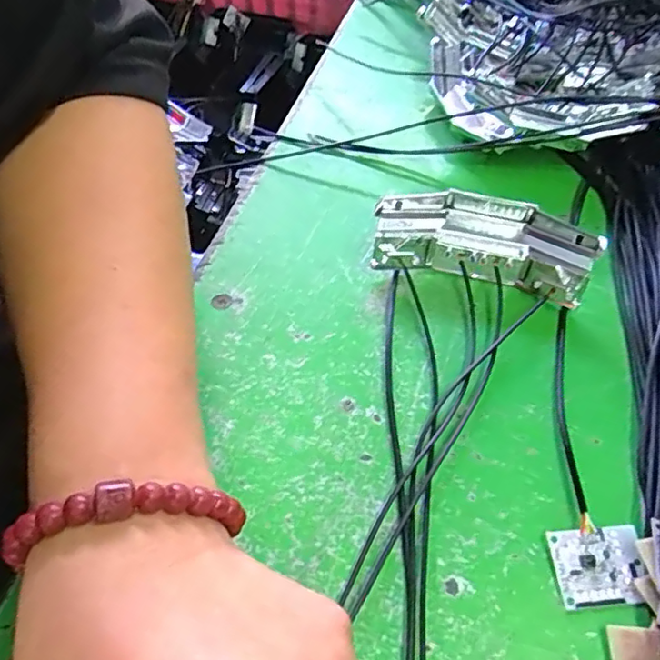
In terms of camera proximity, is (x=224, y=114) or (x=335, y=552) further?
(x=224, y=114)

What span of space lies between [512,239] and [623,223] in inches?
3.04

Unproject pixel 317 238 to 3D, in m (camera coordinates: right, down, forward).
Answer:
(-0.006, -0.046, 0.308)

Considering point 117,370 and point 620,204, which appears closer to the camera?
point 117,370

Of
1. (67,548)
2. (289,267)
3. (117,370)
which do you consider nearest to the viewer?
(67,548)

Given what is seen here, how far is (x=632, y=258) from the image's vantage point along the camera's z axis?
0.304 metres

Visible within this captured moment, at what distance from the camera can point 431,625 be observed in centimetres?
20.0

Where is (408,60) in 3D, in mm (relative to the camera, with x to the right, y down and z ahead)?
(53, -182, 415)

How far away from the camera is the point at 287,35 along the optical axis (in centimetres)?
84.2

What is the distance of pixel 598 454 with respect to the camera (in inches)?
9.40

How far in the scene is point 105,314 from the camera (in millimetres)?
201

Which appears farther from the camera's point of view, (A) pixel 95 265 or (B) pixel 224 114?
(B) pixel 224 114

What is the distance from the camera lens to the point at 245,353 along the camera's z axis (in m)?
0.264

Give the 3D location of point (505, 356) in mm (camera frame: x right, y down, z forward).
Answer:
(75, 11, 261)

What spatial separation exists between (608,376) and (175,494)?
18.7 cm

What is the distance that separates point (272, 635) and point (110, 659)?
38 mm

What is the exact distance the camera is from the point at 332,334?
272 mm

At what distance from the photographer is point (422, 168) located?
344 mm

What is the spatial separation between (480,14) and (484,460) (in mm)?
308

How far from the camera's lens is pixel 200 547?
0.556 feet

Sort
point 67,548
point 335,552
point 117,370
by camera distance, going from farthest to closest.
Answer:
point 335,552, point 117,370, point 67,548

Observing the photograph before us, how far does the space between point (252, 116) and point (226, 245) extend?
1.443ft

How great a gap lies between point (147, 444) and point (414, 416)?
10.8 cm
